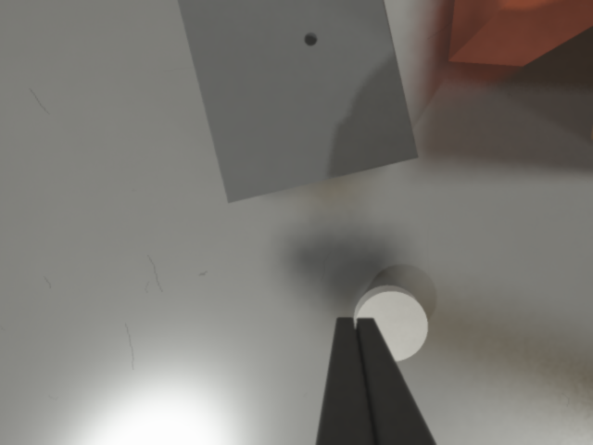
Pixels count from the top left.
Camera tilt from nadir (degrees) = 6
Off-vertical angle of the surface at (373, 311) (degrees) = 90
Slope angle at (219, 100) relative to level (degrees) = 0
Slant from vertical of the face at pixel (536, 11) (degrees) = 0
